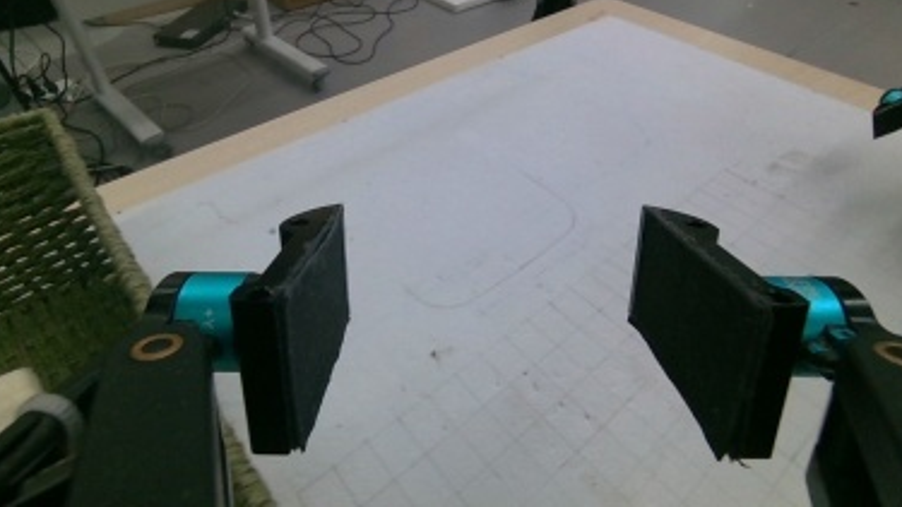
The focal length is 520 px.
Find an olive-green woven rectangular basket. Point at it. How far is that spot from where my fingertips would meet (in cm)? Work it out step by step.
Where the fingertips would meet: at (488, 247), depth ≈ 11.2 cm
Olive-green woven rectangular basket: at (37, 279), depth ≈ 30.7 cm
Forward = object depth − fingertip depth = 30.7 − 11.2 = 19.5 cm
Right of the fingertips ≈ -24.9 cm
Down from the fingertips ≈ 3.1 cm
Straight-line distance = √(forward² + right² + down²) = √(19.5² + (-24.9)² + 3.1²) = 31.8 cm
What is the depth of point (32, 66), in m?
1.88
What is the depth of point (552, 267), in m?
0.35
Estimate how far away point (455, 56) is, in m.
0.62
